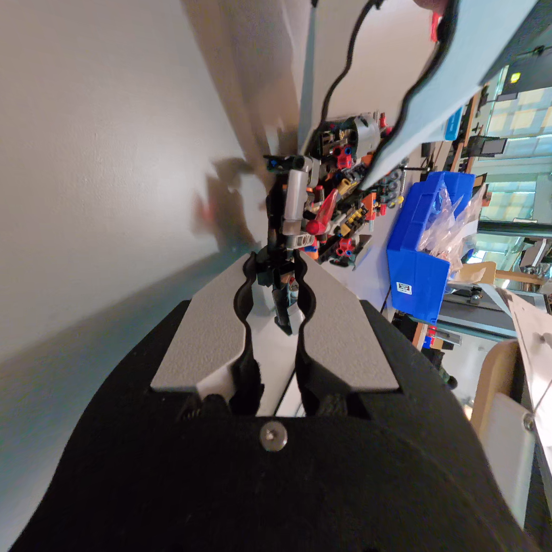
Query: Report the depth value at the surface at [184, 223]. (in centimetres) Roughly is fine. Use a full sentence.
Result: From the viewpoint of this photo, the surface at [184, 223] is 12cm away.
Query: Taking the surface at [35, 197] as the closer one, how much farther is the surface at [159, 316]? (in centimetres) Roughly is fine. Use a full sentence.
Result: The distance from the camera to the surface at [159, 316] minus the distance to the surface at [35, 197] comes out to 4cm.
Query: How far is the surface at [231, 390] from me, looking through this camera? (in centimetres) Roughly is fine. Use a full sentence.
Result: The distance between the lens and the surface at [231, 390] is 7cm.
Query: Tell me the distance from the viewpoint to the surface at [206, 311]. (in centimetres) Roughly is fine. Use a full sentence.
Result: From where the picture was taken, the surface at [206, 311] is about 9cm away.
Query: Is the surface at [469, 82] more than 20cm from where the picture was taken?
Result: No.
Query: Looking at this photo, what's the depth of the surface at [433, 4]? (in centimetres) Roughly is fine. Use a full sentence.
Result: The image puts the surface at [433, 4] at a depth of 13cm.
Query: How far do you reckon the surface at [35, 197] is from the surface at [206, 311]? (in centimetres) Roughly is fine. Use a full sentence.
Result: The distance separating the surface at [35, 197] and the surface at [206, 311] is roughly 7cm.
